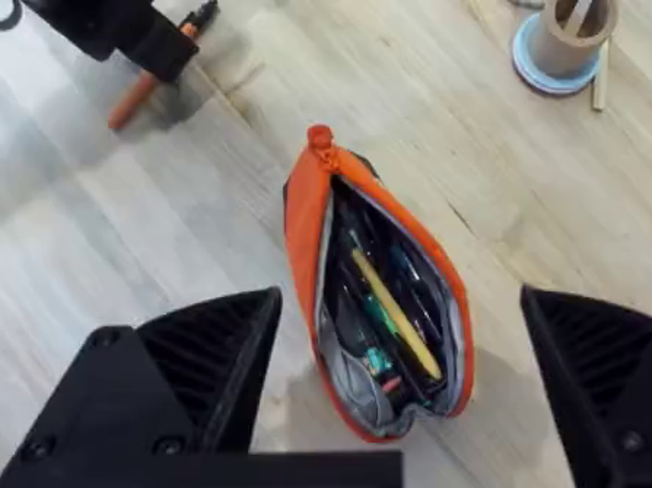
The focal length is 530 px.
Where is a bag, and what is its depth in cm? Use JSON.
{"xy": [377, 277], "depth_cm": 39.3}
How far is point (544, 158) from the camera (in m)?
0.472
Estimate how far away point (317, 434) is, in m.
0.410
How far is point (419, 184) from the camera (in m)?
0.458
